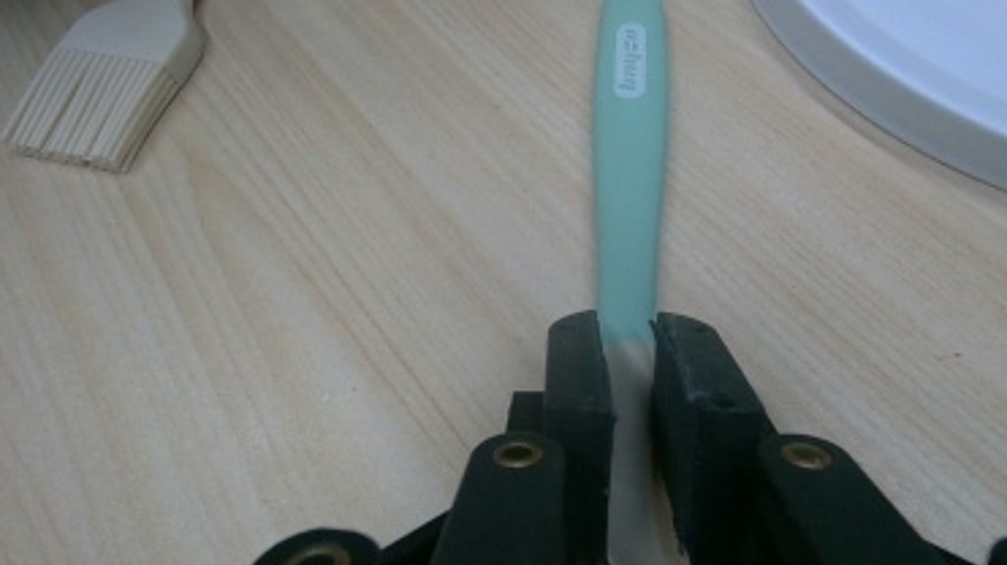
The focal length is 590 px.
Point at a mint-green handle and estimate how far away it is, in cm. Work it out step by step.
Location: (628, 131)
Opposite edges: (595, 171), (663, 171)
Size in pixels = 663 - 595 = 68 px
Physical size ~ 1.5 cm
Depth = focal length * physical size / size in pixels = 590 * 1.5 / 68 = 13.0 cm
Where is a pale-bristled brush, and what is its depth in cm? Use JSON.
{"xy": [120, 61], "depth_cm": 14.7}
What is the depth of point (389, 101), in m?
0.147
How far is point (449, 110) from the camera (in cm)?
14.5
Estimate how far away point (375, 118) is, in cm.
14.5
